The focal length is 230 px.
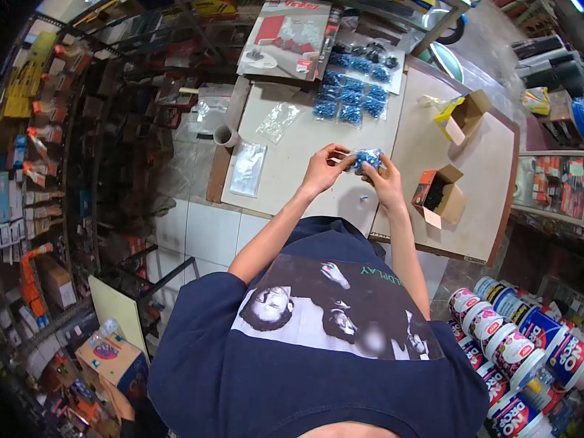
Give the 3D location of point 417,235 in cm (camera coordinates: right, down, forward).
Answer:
(42.0, 5.5, 66.8)

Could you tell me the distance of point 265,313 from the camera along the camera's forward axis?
22.8 centimetres

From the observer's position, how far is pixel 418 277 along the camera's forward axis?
1.275 ft

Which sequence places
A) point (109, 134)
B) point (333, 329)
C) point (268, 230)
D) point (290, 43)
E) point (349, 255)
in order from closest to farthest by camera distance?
point (333, 329) < point (349, 255) < point (268, 230) < point (290, 43) < point (109, 134)

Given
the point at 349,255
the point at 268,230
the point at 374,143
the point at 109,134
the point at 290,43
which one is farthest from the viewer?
the point at 109,134

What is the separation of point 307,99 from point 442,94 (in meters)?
0.495

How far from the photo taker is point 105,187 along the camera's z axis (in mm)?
1252

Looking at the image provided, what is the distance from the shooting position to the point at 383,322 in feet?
0.775

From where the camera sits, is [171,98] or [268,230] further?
[171,98]

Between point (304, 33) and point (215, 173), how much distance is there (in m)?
0.498

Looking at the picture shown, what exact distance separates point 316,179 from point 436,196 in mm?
437

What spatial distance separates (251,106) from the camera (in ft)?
2.010

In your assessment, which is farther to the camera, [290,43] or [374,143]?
[374,143]

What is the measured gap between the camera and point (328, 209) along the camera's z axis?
0.671 metres

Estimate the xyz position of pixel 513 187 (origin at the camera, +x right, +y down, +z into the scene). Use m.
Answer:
(0.963, -0.139, 0.613)

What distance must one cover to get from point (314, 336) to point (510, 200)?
105.1 centimetres

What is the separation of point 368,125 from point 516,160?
2.459 feet

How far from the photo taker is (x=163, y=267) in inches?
61.77

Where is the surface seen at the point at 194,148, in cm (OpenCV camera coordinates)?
(-67.3, -47.4, 137.7)

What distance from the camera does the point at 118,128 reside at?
1195 millimetres

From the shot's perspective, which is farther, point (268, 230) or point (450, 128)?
point (450, 128)

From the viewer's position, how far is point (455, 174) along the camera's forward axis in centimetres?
53.4

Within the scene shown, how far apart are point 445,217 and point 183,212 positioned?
1557 millimetres
